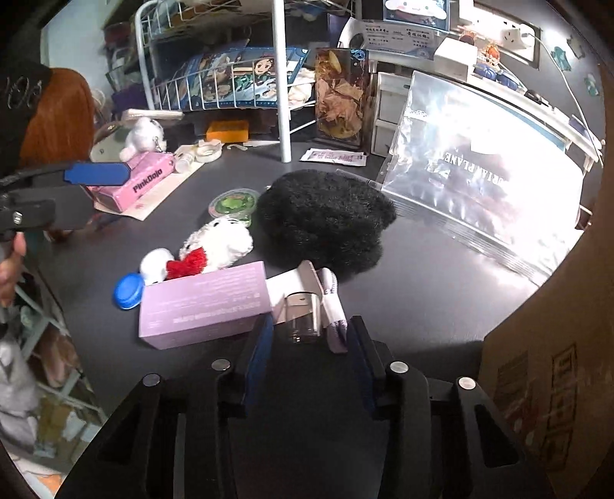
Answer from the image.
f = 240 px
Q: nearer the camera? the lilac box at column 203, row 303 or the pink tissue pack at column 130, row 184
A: The nearer one is the lilac box.
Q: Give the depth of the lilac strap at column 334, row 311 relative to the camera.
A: Somewhere near 13.9 centimeters.
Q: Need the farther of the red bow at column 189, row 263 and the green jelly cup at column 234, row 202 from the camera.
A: The green jelly cup is farther.
